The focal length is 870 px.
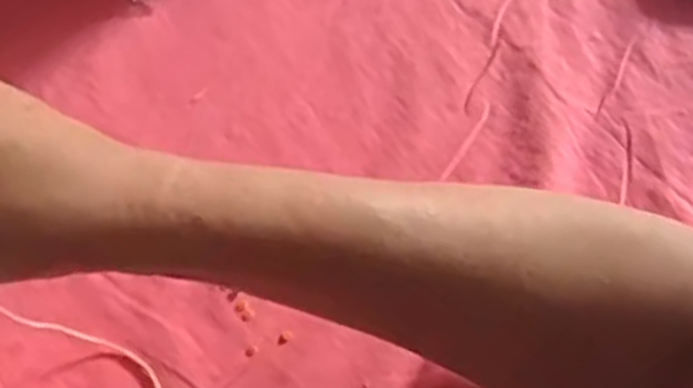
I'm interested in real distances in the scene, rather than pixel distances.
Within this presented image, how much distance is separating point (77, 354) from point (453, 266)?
223 millimetres

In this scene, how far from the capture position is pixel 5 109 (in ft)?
1.001

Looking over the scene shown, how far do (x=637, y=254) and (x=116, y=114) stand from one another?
1.044ft

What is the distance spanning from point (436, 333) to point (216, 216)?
106mm

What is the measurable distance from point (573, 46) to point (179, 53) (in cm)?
23.6

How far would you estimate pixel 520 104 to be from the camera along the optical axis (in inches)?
19.86

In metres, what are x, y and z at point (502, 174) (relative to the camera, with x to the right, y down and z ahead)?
(0.088, -0.010, 0.486)

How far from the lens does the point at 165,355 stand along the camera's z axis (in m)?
0.448

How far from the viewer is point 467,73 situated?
51.7 cm

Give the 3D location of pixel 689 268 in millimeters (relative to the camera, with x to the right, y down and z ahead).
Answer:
(140, 30, 345)

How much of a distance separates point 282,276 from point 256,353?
12.8cm

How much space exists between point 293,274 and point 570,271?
109 millimetres

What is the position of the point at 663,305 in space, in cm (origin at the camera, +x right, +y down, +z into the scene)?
(12.7, 4.5, 33.7)

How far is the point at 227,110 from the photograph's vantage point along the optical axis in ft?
1.687

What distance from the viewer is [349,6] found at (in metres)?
0.548

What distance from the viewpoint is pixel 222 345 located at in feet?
1.468

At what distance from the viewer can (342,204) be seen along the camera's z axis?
325 millimetres

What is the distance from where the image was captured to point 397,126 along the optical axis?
1.651ft
